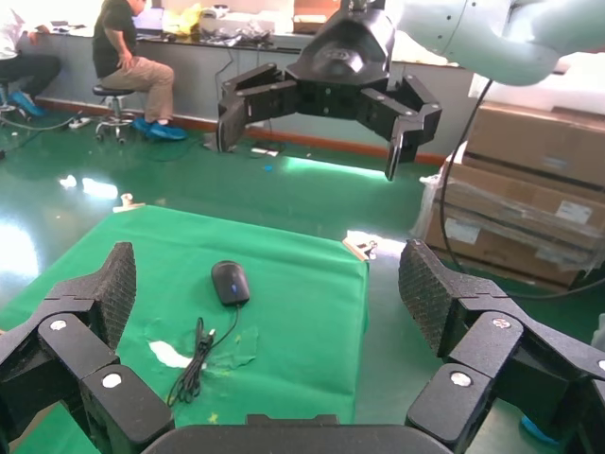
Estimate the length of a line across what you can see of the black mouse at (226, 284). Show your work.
Actual span: about 6.0 cm
Endpoints: (214, 289), (247, 278)
Apparent span = sqrt((247 - 214)^2 + (289 - 278)^2) = 35 px
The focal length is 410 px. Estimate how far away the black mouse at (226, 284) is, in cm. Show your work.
Depth = focal length * actual span / apparent span = 410 * 6.0 / 35 = 70.3 cm
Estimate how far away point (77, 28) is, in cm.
343.6
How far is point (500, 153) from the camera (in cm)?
168.2
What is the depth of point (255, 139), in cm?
341.2
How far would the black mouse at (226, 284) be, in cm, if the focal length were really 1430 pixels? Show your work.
Depth = focal length * actual span / apparent span = 1430 * 6.0 / 35 = 245.1 cm
